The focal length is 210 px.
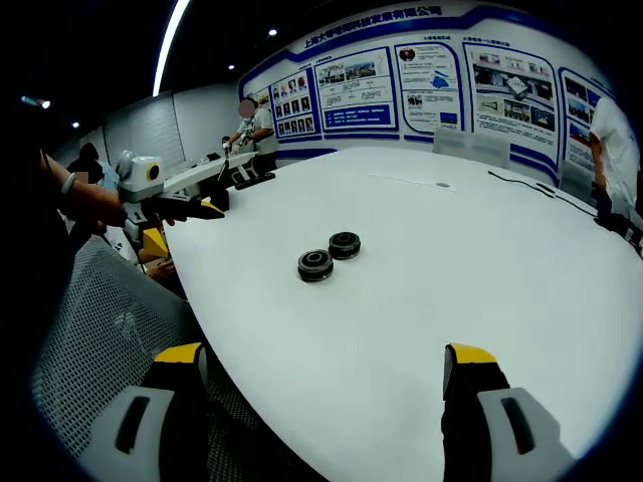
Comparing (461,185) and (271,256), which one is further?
(461,185)

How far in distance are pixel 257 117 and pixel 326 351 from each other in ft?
8.496

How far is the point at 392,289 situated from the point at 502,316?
0.134 m

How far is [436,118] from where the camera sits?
1.658m

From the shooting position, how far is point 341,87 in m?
2.136

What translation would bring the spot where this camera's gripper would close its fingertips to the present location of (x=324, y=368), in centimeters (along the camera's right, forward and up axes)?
(-0.5, 3.2, -3.8)

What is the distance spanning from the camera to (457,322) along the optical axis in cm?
17.0

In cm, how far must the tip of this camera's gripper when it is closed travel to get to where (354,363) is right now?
5.2

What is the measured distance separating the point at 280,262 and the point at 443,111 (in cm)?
225.4

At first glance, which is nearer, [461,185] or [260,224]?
[260,224]

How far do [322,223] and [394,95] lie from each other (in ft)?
7.521

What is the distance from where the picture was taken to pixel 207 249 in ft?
1.170

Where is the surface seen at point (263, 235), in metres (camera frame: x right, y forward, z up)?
(-0.111, 0.372, 0.024)

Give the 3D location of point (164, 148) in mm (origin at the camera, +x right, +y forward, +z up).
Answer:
(-3252, 3017, 2035)

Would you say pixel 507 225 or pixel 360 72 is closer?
pixel 507 225

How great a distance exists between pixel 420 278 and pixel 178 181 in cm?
201.9

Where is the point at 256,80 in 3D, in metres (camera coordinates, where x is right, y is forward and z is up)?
(-1.310, 2.968, 3.212)

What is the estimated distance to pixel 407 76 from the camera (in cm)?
155.6

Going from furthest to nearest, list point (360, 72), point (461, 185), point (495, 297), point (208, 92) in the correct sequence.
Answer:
point (208, 92)
point (360, 72)
point (461, 185)
point (495, 297)

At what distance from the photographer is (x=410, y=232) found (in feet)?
1.049

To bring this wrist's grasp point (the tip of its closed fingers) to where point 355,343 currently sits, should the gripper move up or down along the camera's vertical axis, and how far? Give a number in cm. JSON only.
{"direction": "down", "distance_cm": 2.3}

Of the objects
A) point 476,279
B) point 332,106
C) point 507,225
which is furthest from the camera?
point 332,106

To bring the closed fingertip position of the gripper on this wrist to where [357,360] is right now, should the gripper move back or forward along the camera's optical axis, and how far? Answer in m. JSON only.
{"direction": "forward", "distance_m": 0.034}

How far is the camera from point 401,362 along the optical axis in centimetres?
15.1

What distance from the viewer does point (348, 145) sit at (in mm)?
2604

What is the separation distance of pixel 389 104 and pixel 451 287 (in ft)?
7.996

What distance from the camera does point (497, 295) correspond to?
0.182m
